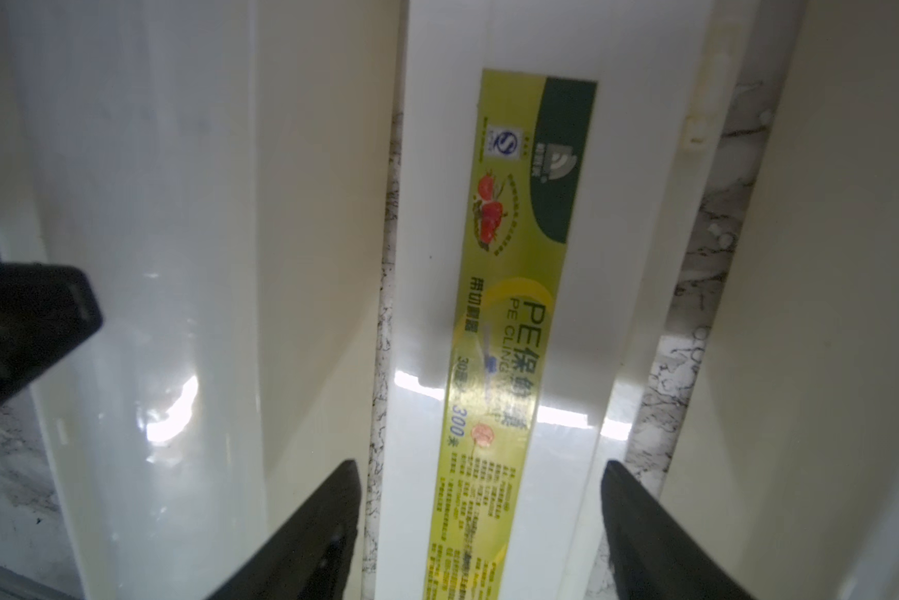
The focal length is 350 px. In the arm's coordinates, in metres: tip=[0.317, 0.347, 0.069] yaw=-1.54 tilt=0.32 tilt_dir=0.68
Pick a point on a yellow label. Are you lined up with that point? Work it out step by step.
Yellow label: at (534, 110)
Where the gripper would land: (498, 441)
Offset right in the image ≈ 0.009 m
Offset up in the image ≈ 0.093 m
Image right, in the arm's axes = (cos(yaw), sin(yaw)) = (cos(-1.54), sin(-1.54)) = (0.031, -1.000)
Image up, in the arm's axes = (-sin(yaw), cos(yaw)) = (1.000, 0.031)
Move = offset right × image right + offset up × image up = 0.009 × (0.031, -1.000) + 0.093 × (1.000, 0.031) = (0.093, -0.006) m
Target = tip + move = (0.317, 0.347) + (0.093, -0.006) = (0.410, 0.341) m
Length of the move = √(0.093² + (-0.006)²) = 0.093 m
Lined up (within 0.02 m)? 0.093 ≥ 0.02, so no
